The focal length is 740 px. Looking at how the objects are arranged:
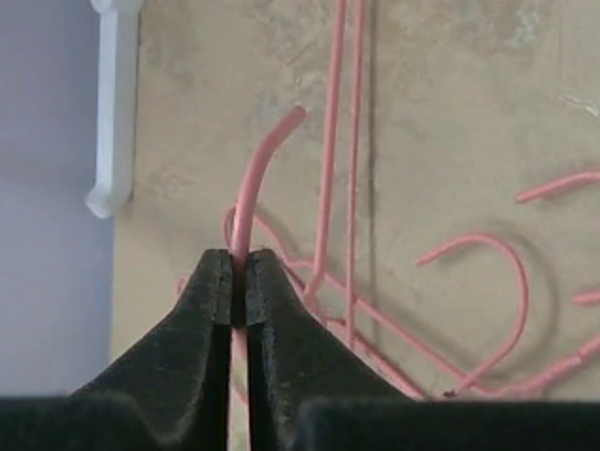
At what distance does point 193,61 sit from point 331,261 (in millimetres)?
185

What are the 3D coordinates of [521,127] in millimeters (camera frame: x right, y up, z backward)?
(88, 40, -302)

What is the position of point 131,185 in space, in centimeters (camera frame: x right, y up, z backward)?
(-13.6, 3.2, -58.8)

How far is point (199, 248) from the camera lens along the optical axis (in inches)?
20.25

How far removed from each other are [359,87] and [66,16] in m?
0.33

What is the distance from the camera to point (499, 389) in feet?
1.06

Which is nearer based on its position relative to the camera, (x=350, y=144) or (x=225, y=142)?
(x=350, y=144)

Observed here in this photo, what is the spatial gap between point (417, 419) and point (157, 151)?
53.1 centimetres

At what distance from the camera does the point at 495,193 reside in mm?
315

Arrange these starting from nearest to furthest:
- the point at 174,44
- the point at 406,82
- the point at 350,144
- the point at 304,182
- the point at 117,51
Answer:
the point at 406,82 < the point at 350,144 < the point at 304,182 < the point at 174,44 < the point at 117,51

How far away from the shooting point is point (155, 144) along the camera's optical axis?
552 millimetres

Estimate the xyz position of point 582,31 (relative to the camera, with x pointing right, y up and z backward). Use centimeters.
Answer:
(10.4, 7.2, -27.7)

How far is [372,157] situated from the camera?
14.56 inches

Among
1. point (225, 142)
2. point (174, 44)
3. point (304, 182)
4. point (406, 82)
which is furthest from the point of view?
point (174, 44)

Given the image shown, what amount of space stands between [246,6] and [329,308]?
7.41 inches

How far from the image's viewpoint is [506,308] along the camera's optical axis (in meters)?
0.32

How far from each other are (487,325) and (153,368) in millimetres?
256

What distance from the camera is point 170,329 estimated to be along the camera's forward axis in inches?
4.03

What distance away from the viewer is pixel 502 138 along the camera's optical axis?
1.013 ft

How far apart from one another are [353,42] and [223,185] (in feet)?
0.49

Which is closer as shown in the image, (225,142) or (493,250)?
(493,250)

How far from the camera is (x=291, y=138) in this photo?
419 mm

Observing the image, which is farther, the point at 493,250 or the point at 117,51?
the point at 117,51
